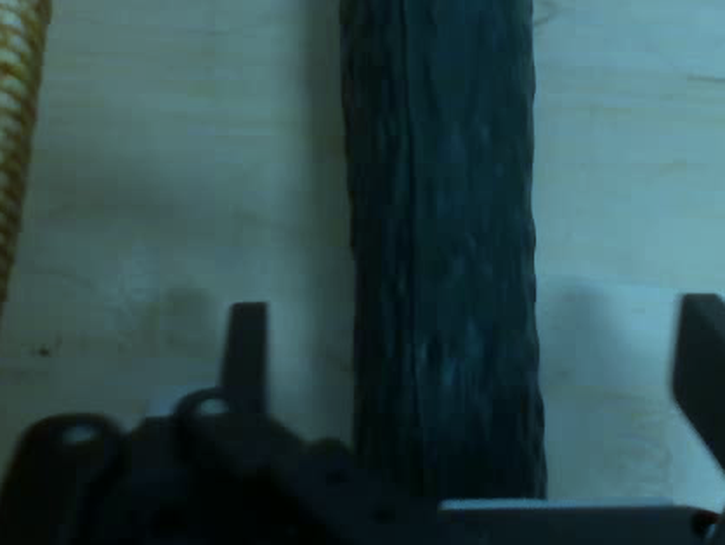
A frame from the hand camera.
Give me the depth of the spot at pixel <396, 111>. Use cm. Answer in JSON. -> {"estimate_cm": 21.1}
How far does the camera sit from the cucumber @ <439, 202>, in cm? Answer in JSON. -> {"estimate_cm": 20.5}
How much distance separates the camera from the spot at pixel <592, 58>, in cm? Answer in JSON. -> {"estimate_cm": 24.8}
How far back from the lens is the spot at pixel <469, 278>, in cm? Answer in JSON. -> {"estimate_cm": 20.2}
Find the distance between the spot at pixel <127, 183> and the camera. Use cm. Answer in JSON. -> {"estimate_cm": 23.1}
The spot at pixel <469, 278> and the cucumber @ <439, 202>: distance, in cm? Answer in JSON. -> {"estimate_cm": 1.6}
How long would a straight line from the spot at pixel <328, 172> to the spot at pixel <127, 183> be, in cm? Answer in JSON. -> {"estimate_cm": 4.5}
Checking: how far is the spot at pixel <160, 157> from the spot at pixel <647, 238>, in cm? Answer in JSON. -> {"estimate_cm": 11.1}
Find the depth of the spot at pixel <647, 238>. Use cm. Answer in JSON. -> {"estimate_cm": 24.0}
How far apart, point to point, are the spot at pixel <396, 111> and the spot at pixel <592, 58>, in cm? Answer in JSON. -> {"estimate_cm": 6.2}
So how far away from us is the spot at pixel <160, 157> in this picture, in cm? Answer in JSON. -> {"estimate_cm": 23.3}
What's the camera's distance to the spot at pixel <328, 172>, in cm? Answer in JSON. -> {"estimate_cm": 23.6}
